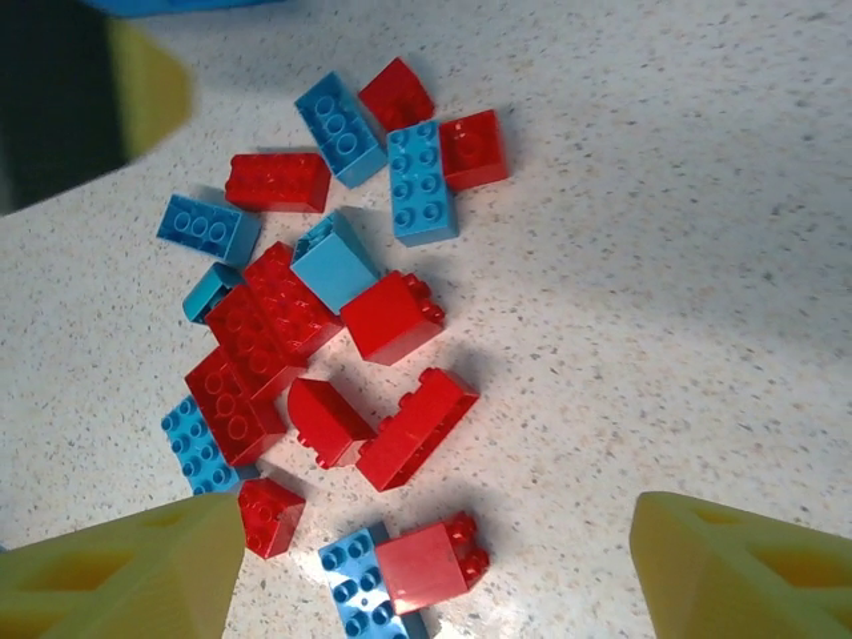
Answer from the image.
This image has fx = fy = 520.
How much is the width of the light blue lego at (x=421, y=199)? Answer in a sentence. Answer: The physical width of the light blue lego at (x=421, y=199) comes out to 0.029 m.
